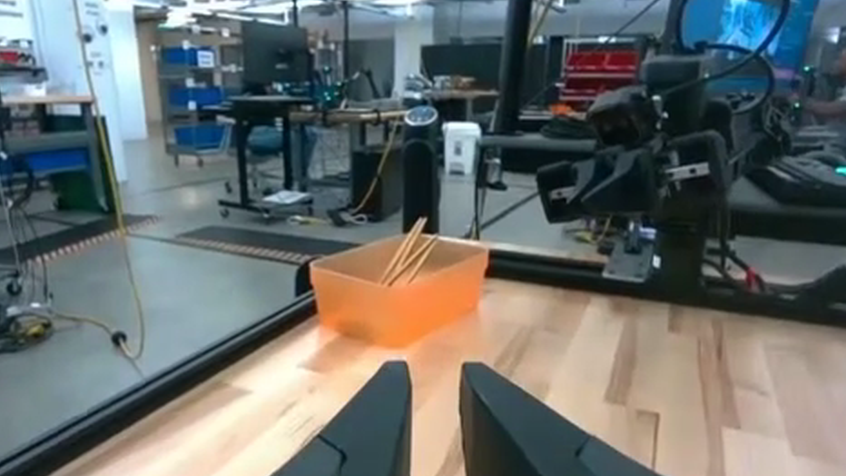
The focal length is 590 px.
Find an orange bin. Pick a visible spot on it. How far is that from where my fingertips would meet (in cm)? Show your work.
Where the fingertips would meet: pixel (437, 386), depth ≈ 11.0 cm
Orange bin: pixel (374, 313), depth ≈ 57.5 cm
Forward = object depth − fingertip depth = 57.5 − 11.0 = 46.5 cm
Right of the fingertips ≈ -1.8 cm
Down from the fingertips ≈ 1.0 cm
Total distance = √(forward² + right² + down²) = √(46.5² + (-1.8)² + 1.0²) = 46.5 cm
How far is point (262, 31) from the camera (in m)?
3.963
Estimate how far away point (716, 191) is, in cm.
51.4
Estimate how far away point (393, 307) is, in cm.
56.2
